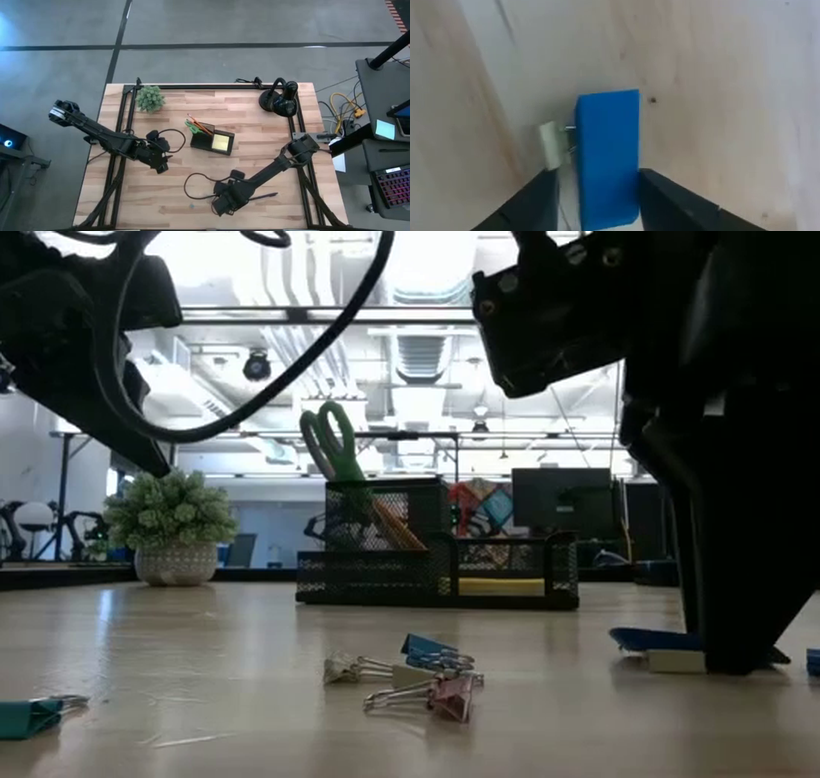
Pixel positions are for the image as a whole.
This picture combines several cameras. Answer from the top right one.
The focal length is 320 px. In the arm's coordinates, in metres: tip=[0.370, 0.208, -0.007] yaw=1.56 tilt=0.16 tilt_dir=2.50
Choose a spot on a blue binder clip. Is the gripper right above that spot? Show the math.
Blue binder clip: pixel (608, 156)
Spot straight below the gripper: (605, 183)
Error right in the picture ~ -0.002 m
Error up in the picture ~ 0.014 m
Picture right, in the arm's axes = (cos(yaw), sin(yaw)) = (cos(1.56), sin(1.56)) = (0.011, 1.000)
Picture up, in the arm's axes = (-sin(yaw), cos(yaw)) = (-1.000, 0.011)
Move = error right * picture right + error up * picture up = -0.002 * (0.011, 1.000) + 0.014 * (-1.000, 0.011) = (-0.014, -0.002) m
New position = tip + move = (0.370, 0.208) + (-0.014, -0.002) = (0.356, 0.206) m
Distance to move = sqrt((-0.014)**2 + (-0.002)**2) = 0.014 m
Lined up (within 0.02 m)? 0.014 < 0.02, so yes
